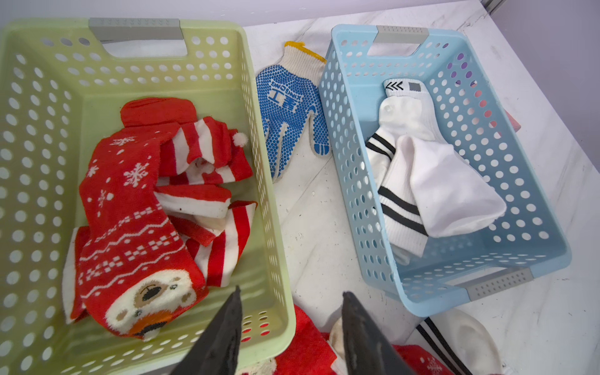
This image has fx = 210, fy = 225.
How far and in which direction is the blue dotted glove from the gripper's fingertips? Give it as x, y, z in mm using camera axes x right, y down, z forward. [-10, -192, 213]
